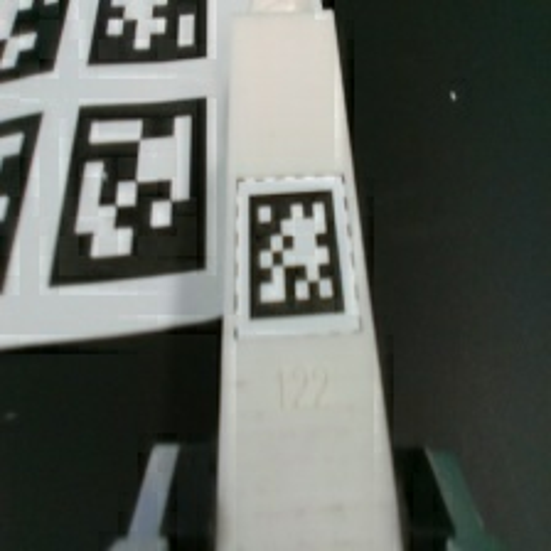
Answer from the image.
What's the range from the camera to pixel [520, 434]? The depth is 10.2 centimetres.
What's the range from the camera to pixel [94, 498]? The depth is 9.8 centimetres.
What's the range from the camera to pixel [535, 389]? The depth is 10.6 centimetres.
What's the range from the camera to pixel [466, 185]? The depth is 13.2 centimetres.
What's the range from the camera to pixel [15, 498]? The depth is 9.8 centimetres.
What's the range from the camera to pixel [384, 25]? The depth is 16.3 centimetres.
